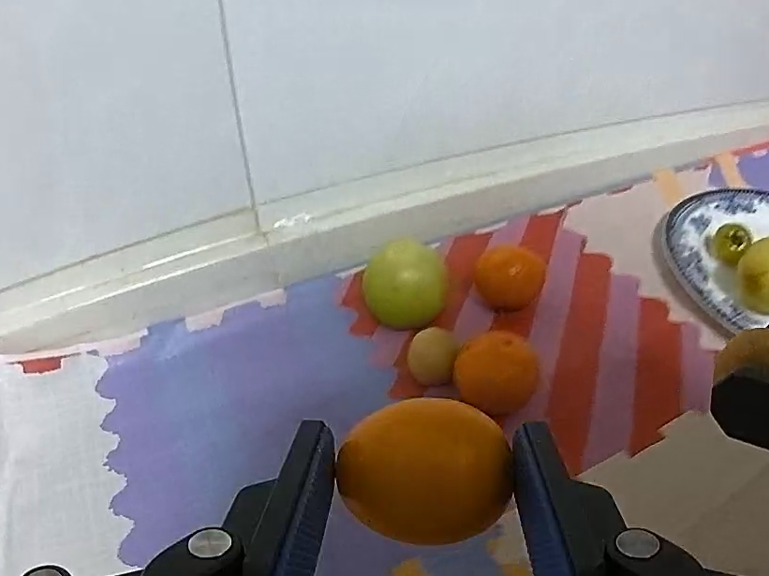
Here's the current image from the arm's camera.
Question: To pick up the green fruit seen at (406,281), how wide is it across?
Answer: Around 46 mm

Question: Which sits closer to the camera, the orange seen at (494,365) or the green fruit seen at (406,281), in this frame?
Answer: The orange

